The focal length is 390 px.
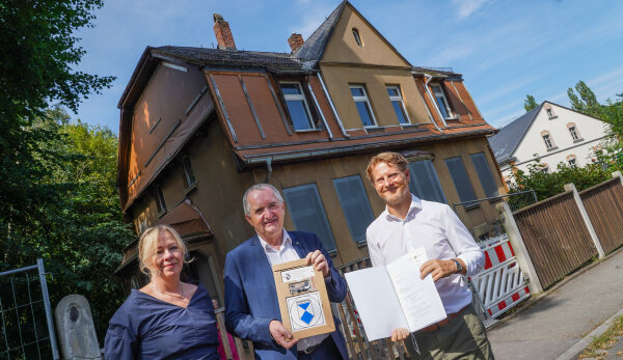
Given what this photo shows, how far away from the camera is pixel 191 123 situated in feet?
40.5

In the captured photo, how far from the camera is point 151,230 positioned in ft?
8.91

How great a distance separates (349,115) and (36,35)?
8964 millimetres

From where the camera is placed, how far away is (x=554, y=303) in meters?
6.76

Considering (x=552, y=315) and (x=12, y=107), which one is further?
(x=12, y=107)

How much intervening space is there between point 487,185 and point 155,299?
54.0ft

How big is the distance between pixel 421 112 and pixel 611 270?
932 centimetres

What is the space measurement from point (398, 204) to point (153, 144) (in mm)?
14454

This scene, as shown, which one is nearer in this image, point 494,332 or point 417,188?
point 494,332

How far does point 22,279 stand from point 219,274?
5.08 metres

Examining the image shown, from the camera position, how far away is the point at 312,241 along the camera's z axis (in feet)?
9.04

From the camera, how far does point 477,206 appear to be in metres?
15.1

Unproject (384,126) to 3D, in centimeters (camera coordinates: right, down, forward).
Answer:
(269, -198, 1431)

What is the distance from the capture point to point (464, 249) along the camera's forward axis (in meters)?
2.49

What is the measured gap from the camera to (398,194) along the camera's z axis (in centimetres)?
259

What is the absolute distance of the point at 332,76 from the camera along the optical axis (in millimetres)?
13688

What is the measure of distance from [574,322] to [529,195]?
9.69 metres

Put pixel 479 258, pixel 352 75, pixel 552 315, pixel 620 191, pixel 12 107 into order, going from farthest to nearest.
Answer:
pixel 352 75
pixel 620 191
pixel 12 107
pixel 552 315
pixel 479 258

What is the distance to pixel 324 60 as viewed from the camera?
13586 millimetres

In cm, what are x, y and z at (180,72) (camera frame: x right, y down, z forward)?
(-433, -356, 1286)

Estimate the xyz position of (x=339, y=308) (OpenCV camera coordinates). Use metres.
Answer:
(0.34, 1.59, 4.81)

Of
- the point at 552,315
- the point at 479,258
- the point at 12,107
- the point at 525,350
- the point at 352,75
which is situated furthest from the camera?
the point at 352,75

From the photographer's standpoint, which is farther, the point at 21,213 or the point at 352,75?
the point at 352,75
